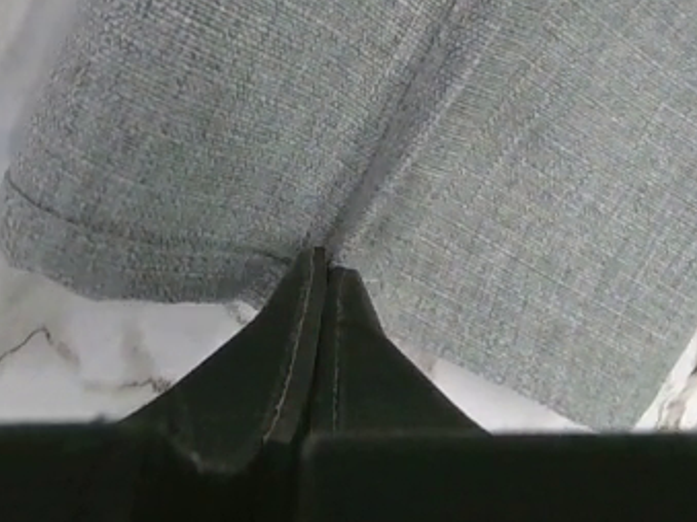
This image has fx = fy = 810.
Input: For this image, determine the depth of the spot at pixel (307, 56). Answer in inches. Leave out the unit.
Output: 5.5
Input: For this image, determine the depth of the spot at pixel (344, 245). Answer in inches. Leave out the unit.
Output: 6.5
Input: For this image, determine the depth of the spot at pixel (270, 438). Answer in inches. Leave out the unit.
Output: 3.0
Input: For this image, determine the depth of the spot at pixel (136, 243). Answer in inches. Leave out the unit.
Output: 5.8
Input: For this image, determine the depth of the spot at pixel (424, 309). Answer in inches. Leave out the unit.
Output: 7.0
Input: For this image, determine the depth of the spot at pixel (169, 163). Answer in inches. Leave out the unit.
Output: 5.6
